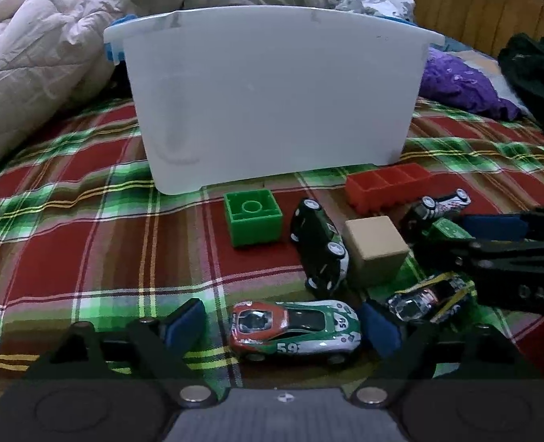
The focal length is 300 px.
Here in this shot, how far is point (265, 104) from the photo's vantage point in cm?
20.3

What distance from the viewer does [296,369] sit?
127 millimetres

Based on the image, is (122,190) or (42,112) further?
(42,112)

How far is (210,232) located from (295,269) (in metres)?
0.065

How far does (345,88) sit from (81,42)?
17.49 inches

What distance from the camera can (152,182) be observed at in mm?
253

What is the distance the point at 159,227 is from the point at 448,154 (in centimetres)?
31.1

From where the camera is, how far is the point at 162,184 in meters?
0.226

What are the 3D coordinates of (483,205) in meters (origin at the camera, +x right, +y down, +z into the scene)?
(0.188, -0.017, 0.217)

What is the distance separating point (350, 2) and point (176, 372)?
2.395ft

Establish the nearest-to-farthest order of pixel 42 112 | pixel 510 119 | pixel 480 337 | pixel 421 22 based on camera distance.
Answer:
pixel 480 337 < pixel 42 112 < pixel 510 119 < pixel 421 22

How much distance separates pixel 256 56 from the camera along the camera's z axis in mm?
174

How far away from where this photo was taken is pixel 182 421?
0.157ft

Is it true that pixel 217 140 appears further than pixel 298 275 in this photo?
Yes

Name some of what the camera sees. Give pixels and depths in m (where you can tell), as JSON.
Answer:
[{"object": "wooden cube", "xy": [377, 248], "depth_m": 0.148}, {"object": "dark green car", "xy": [321, 248], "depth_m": 0.152}, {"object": "plaid cover", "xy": [63, 214], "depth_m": 0.222}, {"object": "black-yellow car", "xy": [429, 300], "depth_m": 0.135}, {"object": "pink quilt", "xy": [23, 58]}, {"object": "white plastic bin", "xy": [271, 94], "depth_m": 0.199}]

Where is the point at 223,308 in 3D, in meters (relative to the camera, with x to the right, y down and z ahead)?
(-0.026, 0.046, 0.151)

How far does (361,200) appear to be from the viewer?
7.97 inches

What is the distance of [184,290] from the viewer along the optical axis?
0.525 feet
